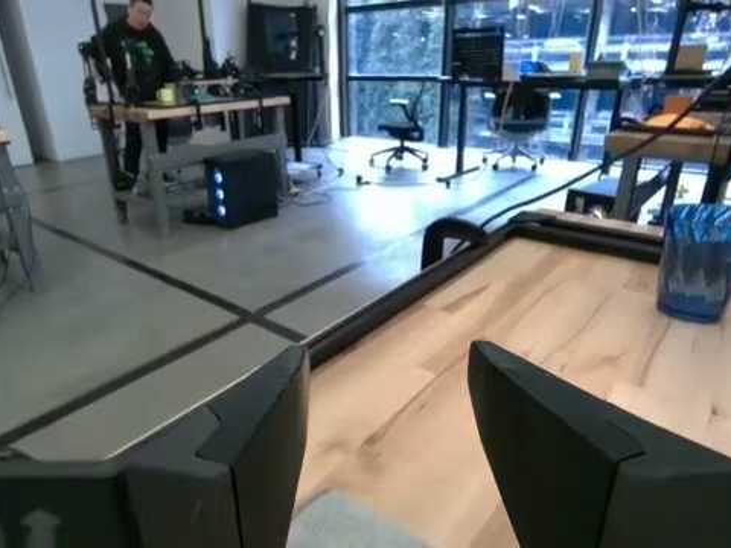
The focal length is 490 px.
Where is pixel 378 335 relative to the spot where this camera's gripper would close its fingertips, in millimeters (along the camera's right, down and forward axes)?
(8, 46, 418)

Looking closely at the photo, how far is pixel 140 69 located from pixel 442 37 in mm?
2990

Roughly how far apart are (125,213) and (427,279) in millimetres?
3626

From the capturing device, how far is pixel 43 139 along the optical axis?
5.066m

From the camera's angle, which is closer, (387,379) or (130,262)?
(387,379)

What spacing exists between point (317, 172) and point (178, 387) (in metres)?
3.047

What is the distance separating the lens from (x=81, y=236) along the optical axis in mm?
3327

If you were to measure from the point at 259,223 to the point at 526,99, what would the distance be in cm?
266.3

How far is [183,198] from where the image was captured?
3.655 m

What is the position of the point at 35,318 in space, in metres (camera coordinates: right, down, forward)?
(-1.598, 0.218, 2.292)

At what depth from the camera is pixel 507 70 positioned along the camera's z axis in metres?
3.961

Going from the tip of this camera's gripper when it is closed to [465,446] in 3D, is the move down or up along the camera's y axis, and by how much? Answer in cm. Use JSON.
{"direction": "down", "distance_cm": 11.1}

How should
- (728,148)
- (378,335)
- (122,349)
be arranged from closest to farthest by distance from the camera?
(378,335), (728,148), (122,349)

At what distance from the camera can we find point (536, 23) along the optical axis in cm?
437.1

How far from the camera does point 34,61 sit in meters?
4.718

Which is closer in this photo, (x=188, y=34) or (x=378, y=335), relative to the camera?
(x=378, y=335)

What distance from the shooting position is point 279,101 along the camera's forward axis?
3.473 meters

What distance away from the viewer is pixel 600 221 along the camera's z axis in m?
0.855

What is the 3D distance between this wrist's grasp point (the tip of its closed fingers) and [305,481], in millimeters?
269

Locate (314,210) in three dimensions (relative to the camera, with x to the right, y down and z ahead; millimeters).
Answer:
(-398, -485, 3791)

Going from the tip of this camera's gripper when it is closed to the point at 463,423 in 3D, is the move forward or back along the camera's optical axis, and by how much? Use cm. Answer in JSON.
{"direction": "forward", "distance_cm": 29.0}

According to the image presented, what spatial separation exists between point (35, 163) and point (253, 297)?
4469 mm

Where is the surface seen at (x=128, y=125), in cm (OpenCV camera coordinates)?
(-166.8, -104.4, 338.2)

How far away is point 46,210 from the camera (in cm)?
389.0

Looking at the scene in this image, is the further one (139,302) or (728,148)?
(139,302)

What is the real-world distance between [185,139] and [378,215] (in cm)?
155.1

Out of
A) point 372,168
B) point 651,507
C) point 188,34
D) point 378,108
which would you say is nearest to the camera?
point 651,507
